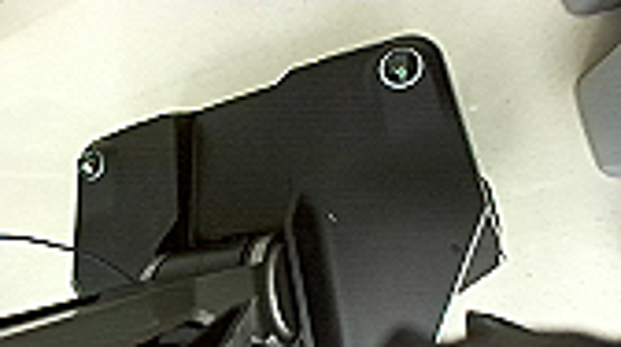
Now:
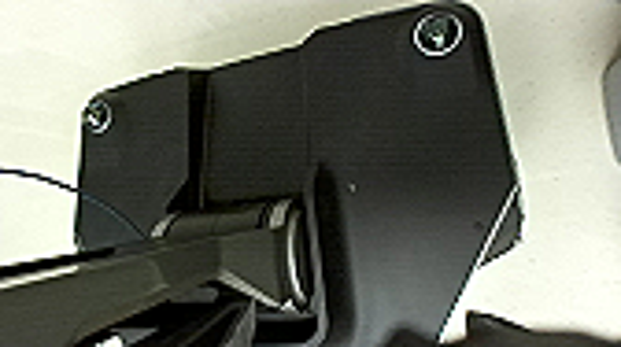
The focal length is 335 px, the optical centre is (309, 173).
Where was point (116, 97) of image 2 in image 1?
[108, 145]
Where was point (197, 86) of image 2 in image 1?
[183, 130]
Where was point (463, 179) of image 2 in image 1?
[436, 204]
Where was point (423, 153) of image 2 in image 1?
[396, 181]
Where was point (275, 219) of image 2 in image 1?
[256, 255]
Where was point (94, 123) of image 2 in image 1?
[88, 171]
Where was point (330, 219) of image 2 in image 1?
[312, 252]
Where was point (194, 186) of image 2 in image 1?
[184, 226]
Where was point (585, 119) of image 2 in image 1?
[563, 131]
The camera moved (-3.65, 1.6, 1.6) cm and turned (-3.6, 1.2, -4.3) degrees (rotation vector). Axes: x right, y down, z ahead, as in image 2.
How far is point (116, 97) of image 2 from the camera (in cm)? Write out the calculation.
In image 1: (108, 145)
Lens distortion: small
Without the rotation = (108, 145) rotated by (3.6, -1.2, 4.3) degrees = (100, 108)
Disparity in x = 100 - 116 = -16 px
Pixels from centre = 100 - 309 = -209 px
Depth = (focal length × move right - pixels from centre × move ahead) / disparity = (335 × (-3.65) - (-209) × 1.6) / (-16) = (-1222.75 - (-334.4)) / (-16) = -888.35 / (-16) = 55.5 cm
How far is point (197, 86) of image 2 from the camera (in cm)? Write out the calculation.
In image 1: (183, 130)
Lens distortion: small
Without the rotation = (183, 130) rotated by (3.6, -1.2, 4.3) degrees = (178, 98)
Disparity in x = 178 - 197 = -19 px
Pixels from centre = 178 - 309 = -131 px
Depth = (focal length × move right - pixels from centre × move ahead) / disparity = (335 × (-3.65) - (-131) × 1.6) / (-19) = (-1222.75 - (-209.6)) / (-19) = -1013.15 / (-19) = 53.3 cm
